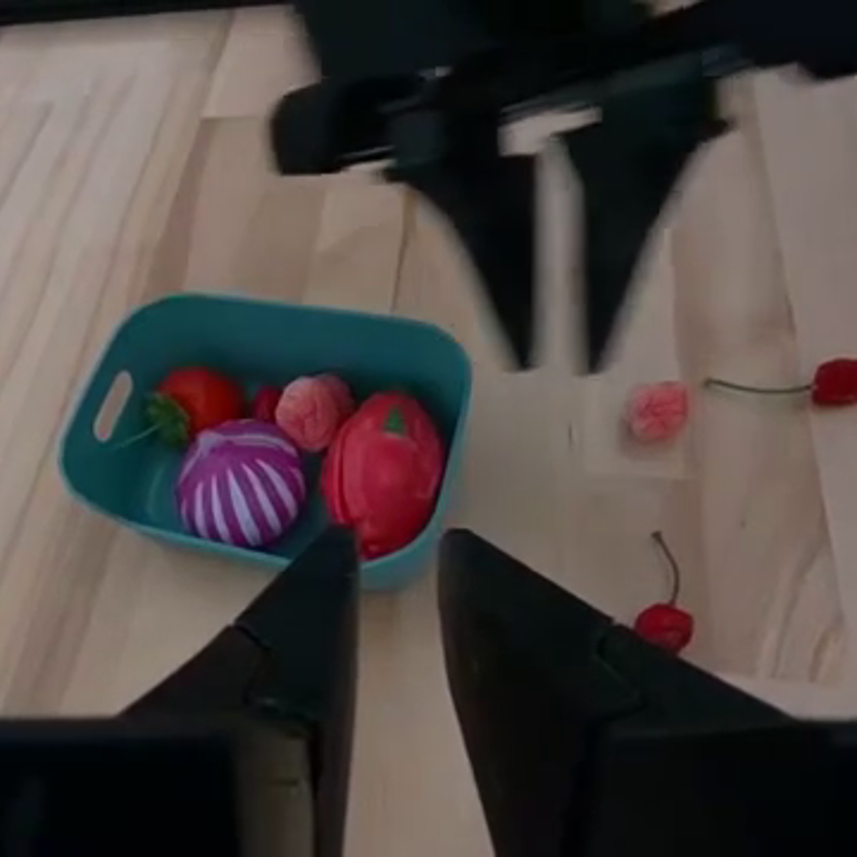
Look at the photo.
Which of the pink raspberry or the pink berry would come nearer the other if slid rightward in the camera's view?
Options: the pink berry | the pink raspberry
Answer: the pink berry
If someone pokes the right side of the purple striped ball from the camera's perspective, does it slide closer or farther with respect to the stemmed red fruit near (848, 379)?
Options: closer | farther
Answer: farther
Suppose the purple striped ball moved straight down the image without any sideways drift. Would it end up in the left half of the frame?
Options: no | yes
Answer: yes
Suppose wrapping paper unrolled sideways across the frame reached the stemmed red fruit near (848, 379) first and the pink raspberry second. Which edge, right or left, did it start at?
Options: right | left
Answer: right
